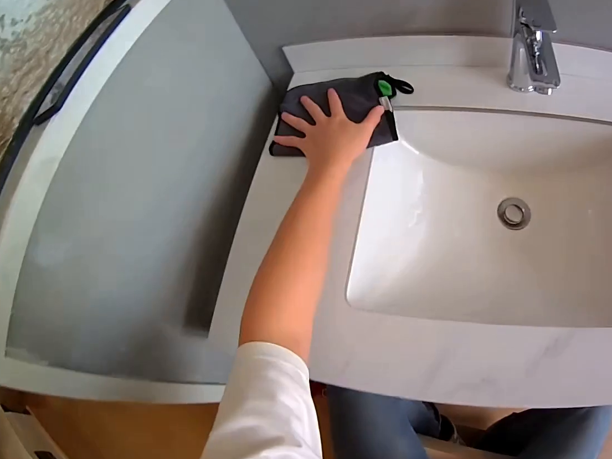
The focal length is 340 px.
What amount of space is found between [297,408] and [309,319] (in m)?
0.107

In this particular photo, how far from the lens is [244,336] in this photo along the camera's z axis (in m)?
0.312

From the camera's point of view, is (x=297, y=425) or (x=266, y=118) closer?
(x=297, y=425)

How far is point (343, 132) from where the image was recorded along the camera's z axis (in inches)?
17.45

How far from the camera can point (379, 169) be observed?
0.462 m

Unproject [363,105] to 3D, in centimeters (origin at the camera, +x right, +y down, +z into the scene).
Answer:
(8.1, -18.1, 47.0)

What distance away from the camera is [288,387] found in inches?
10.14

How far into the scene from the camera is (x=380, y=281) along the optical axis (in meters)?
0.412

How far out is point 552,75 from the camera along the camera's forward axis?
27.2cm

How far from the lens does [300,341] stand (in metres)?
0.320

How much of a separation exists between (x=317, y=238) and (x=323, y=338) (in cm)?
11.5

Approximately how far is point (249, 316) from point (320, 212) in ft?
0.460

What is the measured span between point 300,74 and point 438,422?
2.722 feet

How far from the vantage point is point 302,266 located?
1.167 ft

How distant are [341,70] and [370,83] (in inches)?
2.70

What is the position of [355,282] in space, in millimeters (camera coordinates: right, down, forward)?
(60, 65, 412)

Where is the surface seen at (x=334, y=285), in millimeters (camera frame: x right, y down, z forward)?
(33, 66, 400)

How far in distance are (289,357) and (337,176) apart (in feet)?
0.730

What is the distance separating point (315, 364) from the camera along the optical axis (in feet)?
1.209
